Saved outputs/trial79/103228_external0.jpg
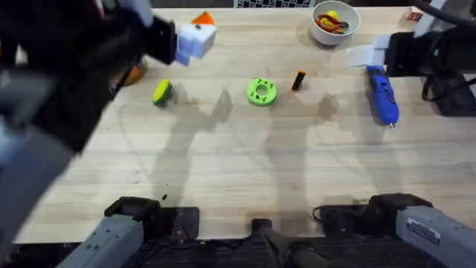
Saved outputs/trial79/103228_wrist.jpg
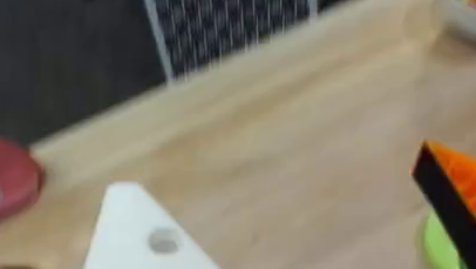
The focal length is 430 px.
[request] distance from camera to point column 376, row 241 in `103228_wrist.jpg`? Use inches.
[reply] 17.7
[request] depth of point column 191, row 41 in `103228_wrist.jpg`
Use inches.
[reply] 63.3
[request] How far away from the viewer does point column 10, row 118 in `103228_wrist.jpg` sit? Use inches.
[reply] 76.6
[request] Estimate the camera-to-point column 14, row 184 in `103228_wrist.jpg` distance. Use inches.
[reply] 20.2
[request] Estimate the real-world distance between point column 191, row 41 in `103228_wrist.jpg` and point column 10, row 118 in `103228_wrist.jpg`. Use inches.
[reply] 38.9
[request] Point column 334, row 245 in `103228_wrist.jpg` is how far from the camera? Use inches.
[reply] 17.8
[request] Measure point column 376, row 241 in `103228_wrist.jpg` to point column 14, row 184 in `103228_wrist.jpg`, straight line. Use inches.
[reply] 16.8
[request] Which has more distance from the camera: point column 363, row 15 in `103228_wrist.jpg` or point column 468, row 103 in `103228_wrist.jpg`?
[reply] point column 363, row 15 in `103228_wrist.jpg`
